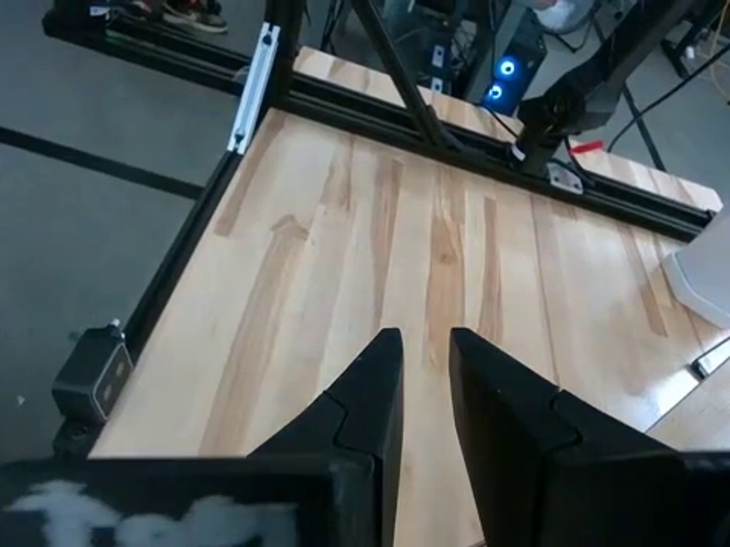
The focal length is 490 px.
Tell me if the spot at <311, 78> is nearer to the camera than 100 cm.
Yes
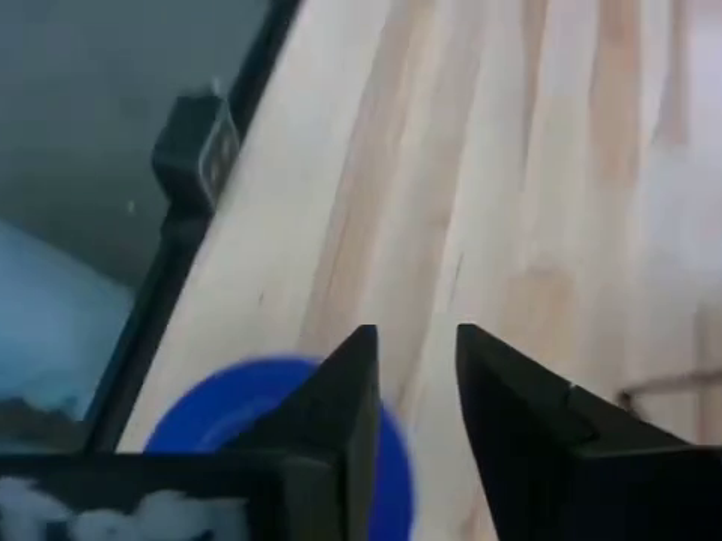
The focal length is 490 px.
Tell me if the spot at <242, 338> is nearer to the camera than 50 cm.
Yes
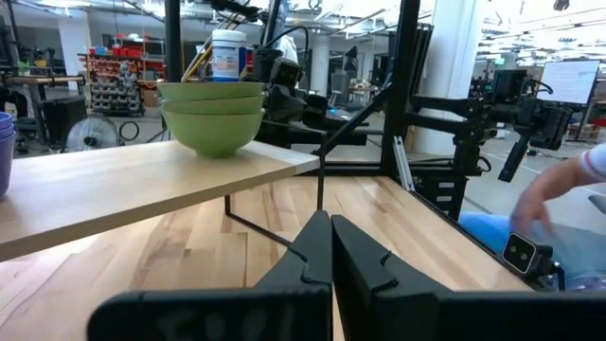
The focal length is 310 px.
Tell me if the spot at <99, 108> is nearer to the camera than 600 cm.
Yes
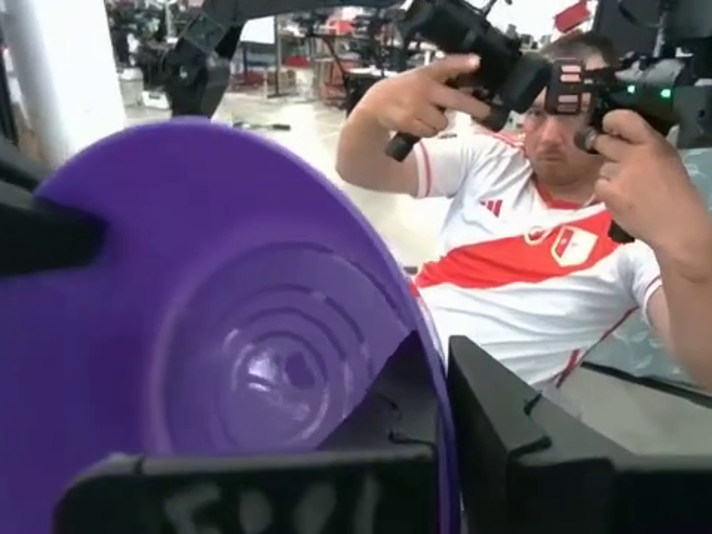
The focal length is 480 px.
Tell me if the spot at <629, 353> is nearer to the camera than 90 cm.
No
